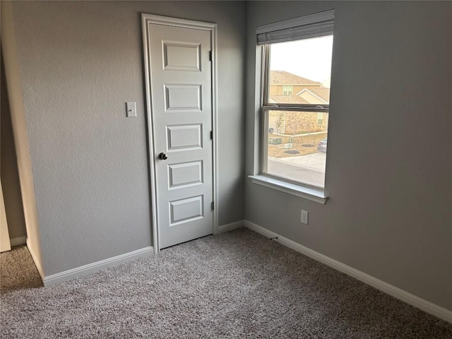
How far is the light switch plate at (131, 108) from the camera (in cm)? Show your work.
Opposite edges: (131, 101), (131, 117)
Physical size ≈ 12.7 cm
Size in pixels = 117 - 101 = 16 px
Focal length ≈ 340 px
Depth = focal length * physical size / size in pixels = 340 * 12.7 / 16 = 269.9 cm
